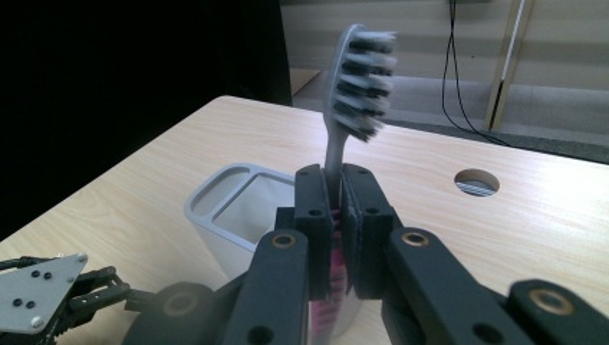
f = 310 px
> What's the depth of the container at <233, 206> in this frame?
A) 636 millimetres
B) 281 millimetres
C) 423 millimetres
B
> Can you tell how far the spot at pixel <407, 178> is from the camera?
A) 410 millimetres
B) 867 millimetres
A
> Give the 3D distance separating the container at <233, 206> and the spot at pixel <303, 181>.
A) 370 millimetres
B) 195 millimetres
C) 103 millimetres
B
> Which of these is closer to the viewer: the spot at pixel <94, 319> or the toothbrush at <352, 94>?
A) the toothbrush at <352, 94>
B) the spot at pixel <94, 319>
A
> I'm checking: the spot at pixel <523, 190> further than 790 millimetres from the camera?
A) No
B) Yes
A
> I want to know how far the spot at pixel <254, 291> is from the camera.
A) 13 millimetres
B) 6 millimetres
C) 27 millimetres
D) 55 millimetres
D
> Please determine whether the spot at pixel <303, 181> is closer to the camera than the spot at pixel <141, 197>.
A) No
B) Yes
B
